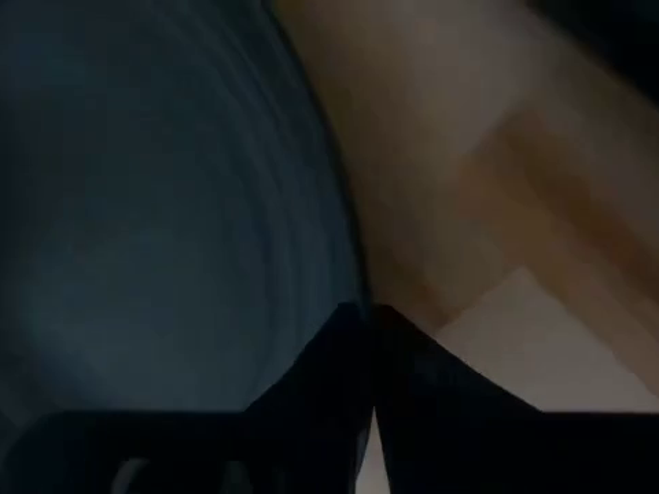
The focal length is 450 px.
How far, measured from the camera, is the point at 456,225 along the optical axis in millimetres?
104

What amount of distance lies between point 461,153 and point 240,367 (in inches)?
3.77

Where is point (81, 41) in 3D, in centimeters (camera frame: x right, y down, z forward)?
(-7.5, -6.2, 13.3)

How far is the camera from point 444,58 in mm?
95

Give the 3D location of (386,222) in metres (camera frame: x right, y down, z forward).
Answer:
(0.014, -0.006, 0.113)

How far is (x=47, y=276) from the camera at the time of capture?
168mm

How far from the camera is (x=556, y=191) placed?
0.300 ft

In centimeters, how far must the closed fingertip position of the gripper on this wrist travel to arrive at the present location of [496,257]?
3.4

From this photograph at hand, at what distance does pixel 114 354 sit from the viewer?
0.165 m

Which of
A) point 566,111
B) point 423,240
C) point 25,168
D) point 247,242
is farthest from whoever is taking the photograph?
point 25,168

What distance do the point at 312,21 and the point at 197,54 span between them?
0.113 ft

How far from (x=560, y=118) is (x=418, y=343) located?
0.053 meters

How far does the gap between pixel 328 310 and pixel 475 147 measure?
5.9 centimetres

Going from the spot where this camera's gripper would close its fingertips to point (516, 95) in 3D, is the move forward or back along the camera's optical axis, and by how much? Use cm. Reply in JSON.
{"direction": "back", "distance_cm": 1.9}

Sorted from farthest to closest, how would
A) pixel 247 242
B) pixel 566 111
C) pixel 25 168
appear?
pixel 25 168 → pixel 247 242 → pixel 566 111

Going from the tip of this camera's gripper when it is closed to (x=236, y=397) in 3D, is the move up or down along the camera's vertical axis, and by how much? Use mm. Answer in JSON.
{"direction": "down", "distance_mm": 30}

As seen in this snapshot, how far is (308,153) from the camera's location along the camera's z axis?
11.7 centimetres

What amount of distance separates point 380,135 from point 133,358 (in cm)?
12.1

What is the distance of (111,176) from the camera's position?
0.144 metres

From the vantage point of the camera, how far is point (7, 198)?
165mm

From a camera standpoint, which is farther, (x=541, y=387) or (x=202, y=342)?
(x=202, y=342)

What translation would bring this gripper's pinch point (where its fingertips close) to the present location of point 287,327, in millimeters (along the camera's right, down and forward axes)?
(-23, 4, 26)

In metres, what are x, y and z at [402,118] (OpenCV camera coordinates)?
(0.017, -0.030, 0.103)

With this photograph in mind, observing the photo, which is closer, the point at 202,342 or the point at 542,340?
the point at 542,340

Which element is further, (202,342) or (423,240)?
(202,342)

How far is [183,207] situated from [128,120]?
1.24 inches

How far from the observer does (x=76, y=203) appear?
0.502ft
